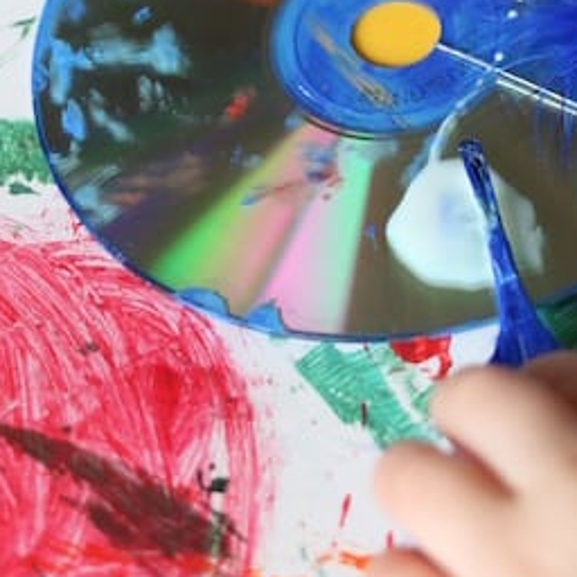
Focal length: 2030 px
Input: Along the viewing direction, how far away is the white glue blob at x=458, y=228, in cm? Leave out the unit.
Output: 32.8
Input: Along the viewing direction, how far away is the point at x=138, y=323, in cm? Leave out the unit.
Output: 32.7
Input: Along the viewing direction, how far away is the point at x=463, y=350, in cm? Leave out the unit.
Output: 32.1
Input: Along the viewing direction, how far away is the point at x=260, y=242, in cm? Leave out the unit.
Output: 33.2
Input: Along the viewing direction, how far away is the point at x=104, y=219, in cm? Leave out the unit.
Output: 33.7
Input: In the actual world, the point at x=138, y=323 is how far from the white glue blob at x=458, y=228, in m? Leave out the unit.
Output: 0.054
